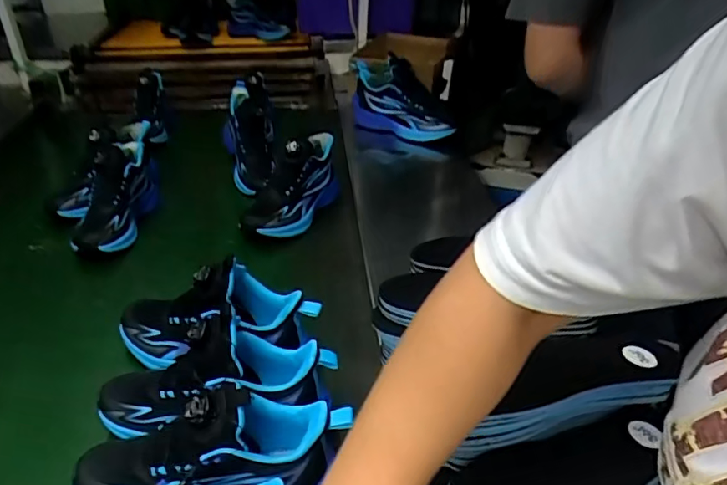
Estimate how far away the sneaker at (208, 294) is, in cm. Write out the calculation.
Edges: (120, 335), (320, 303)
Physical size parallel to the image plane ≈ 23.5 cm
Size in pixels = √((320 − 120)² + (335 − 303)²) = 203 px
Focal length ≈ 530 px
Distance from the camera = focal length × physical size / size in pixels = 530 × 23.5 / 203 = 61.4 cm
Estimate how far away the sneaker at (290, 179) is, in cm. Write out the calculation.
Edges: (328, 132), (268, 237)
Physical size parallel to the image plane ≈ 20.4 cm
Size in pixels = √((328 − 268)² + (237 − 132)²) = 121 px
Distance from the camera = focal length × physical size / size in pixels = 530 × 20.4 / 121 = 89.4 cm
